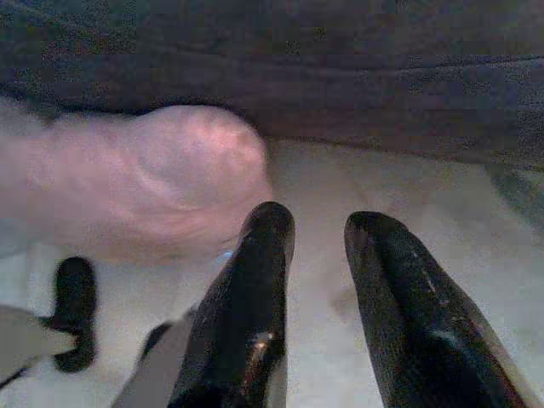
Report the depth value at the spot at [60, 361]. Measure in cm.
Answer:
From where the picture was taken, the spot at [60, 361] is about 58.7 centimeters away.
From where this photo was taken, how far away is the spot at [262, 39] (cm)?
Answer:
The distance between the lens and the spot at [262, 39] is 24.6 centimeters.
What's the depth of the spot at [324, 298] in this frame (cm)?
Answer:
The estimated depth of the spot at [324, 298] from the camera is 64.1 centimeters.
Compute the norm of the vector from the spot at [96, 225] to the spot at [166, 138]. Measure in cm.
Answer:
A string stretched from the spot at [96, 225] to the spot at [166, 138] would measure 14.8 centimeters.
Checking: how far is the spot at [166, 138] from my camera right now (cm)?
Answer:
As far as I can tell, the spot at [166, 138] is 30.7 centimeters from the camera.
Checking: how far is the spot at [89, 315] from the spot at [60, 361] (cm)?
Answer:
The real-world distance between the spot at [89, 315] and the spot at [60, 361] is approximately 8.6 centimeters.
